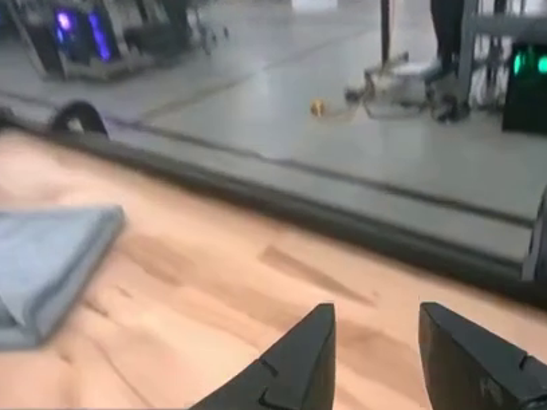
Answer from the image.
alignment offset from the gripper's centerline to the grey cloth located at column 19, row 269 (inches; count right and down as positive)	-9.4, 2.8
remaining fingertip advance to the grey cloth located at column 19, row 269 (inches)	7.4
